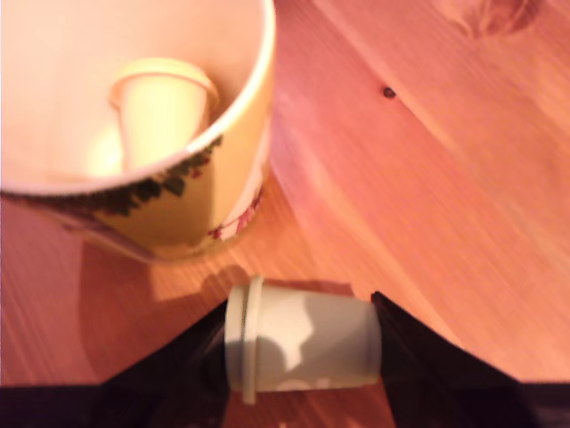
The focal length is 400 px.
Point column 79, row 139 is 0.020 m above the table.
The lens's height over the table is 0.146 m.
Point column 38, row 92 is 0.044 m above the table.
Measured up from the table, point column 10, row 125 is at 0.050 m.
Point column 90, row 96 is 0.028 m above the table.
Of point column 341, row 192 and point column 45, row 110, point column 45, row 110 is higher.
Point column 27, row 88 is 0.048 m above the table.
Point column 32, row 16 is 0.061 m above the table.
